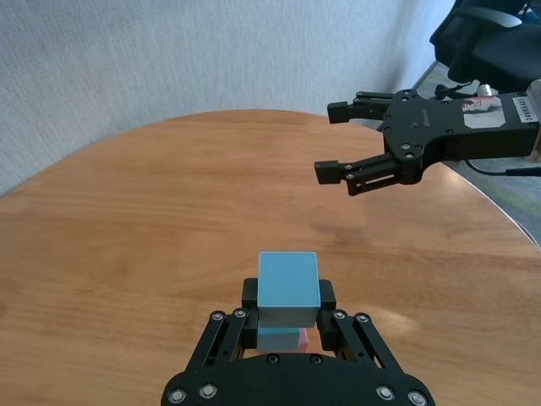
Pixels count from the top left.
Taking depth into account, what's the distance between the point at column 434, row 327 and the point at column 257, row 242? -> Around 16.9 cm
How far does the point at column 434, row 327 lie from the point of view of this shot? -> Around 26.3 cm
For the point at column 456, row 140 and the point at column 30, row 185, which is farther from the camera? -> The point at column 30, row 185
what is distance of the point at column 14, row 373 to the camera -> Around 25.1 cm
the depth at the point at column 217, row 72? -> Around 59.5 cm
